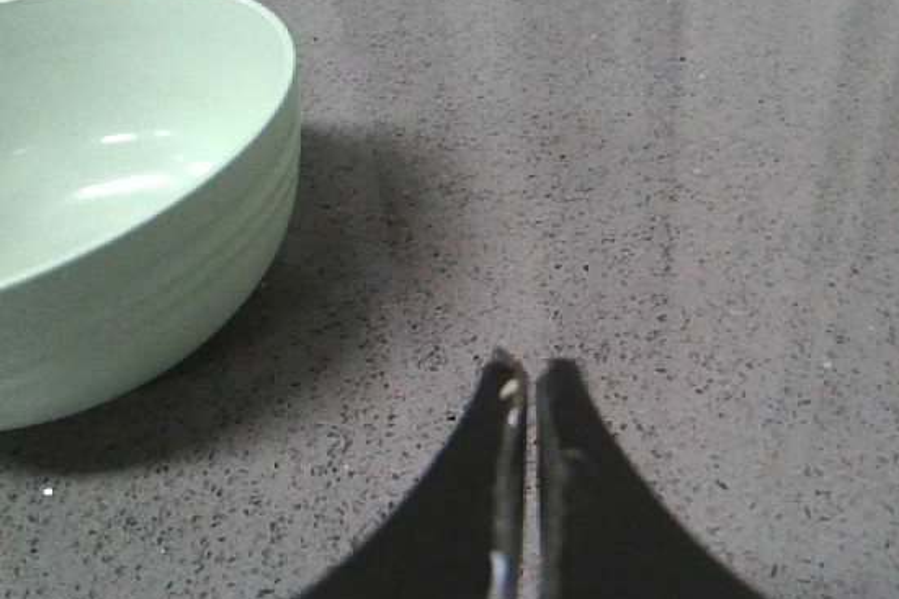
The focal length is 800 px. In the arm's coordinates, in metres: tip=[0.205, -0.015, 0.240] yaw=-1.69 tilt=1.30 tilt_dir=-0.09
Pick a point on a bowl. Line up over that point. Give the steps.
Bowl: pixel (129, 182)
Going straight down, the gripper lands: below the picture
Gap right in the picture: about -0.184 m
Gap up in the picture: about 0.220 m
Picture right, in the arm's axes = (cos(yaw), sin(yaw)) = (cos(-1.69), sin(-1.69)) = (-0.119, -0.993)
Picture up, in the arm's axes = (-sin(yaw), cos(yaw)) = (0.993, -0.119)
Move = gap right * picture right + gap up * picture up = -0.184 * (-0.119, -0.993) + 0.220 * (0.993, -0.119) = (0.240, 0.157) m
New position = tip + move = (0.205, -0.015) + (0.240, 0.157) = (0.445, 0.142) m
Distance to move = sqrt(0.240^2 + 0.157^2) = 0.287 m
Lined up already (within 0.02 m)? 0.287 >= 0.02, so no
